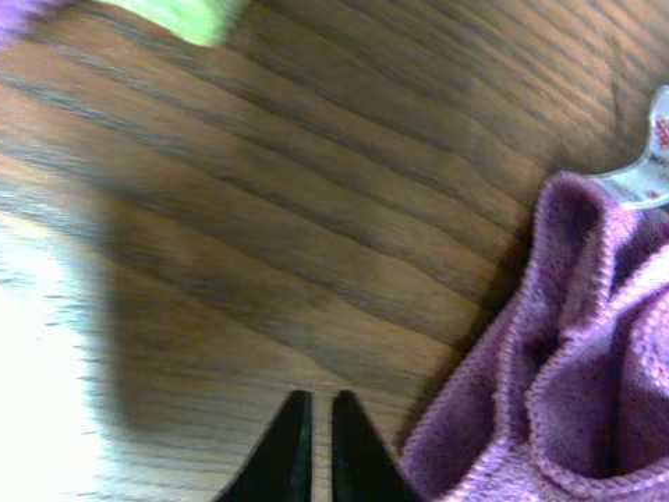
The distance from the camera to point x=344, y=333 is 12 centimetres.
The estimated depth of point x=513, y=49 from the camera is 13 centimetres.
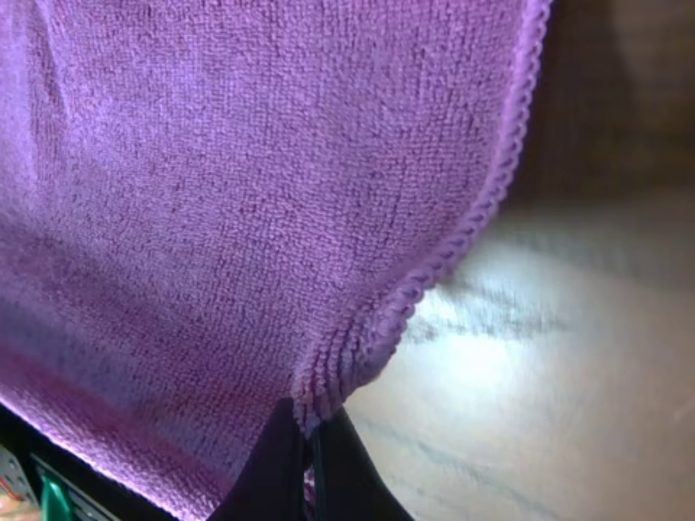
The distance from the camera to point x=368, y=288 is 12 centimetres.
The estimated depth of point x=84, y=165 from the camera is 16 centimetres.
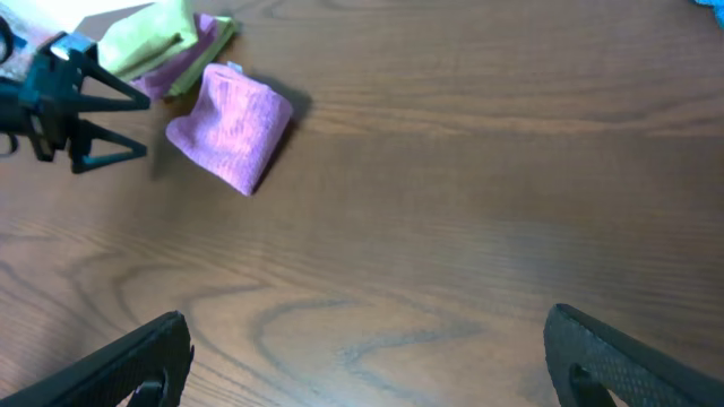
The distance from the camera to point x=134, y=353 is 7 centimetres.
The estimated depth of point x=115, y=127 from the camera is 59 centimetres.
